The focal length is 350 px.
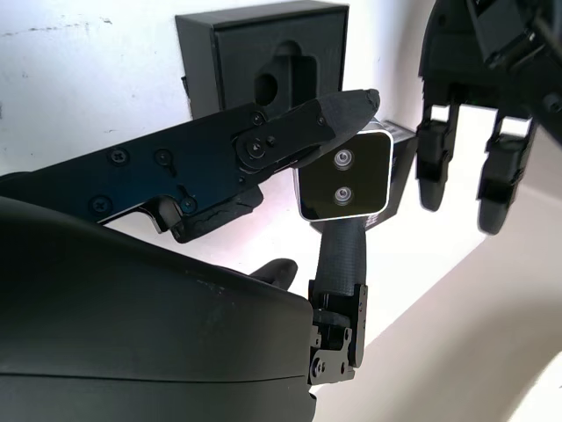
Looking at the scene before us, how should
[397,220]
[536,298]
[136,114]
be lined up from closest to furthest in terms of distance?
1. [136,114]
2. [397,220]
3. [536,298]

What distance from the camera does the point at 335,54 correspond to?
19.7 centimetres

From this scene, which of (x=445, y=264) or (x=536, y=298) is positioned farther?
(x=536, y=298)

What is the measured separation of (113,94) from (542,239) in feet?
3.602

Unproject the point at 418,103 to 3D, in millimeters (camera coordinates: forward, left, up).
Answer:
(348, -131, 110)

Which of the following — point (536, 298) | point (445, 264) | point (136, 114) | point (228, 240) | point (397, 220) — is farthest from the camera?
point (536, 298)

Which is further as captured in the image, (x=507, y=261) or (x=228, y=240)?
(x=507, y=261)

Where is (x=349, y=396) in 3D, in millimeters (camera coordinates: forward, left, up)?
(667, -119, -358)

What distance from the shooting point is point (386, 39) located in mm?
274

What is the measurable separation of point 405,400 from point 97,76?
0.751m

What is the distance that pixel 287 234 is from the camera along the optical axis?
30.7cm

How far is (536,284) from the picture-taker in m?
0.834

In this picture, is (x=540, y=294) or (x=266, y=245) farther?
(x=540, y=294)

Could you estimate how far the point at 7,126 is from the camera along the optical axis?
0.148m

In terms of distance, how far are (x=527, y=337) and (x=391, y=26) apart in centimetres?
77.9

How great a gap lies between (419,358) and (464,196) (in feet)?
1.221

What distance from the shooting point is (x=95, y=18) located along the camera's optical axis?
0.495 ft

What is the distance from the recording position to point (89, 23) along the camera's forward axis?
150mm

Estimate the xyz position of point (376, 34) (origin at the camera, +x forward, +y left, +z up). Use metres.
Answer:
(0.264, -0.068, 0.136)

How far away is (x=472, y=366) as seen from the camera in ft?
2.348

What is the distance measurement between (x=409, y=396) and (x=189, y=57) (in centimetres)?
73.6

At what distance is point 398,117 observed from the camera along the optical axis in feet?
1.104

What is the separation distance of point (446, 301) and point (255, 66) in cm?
76.8
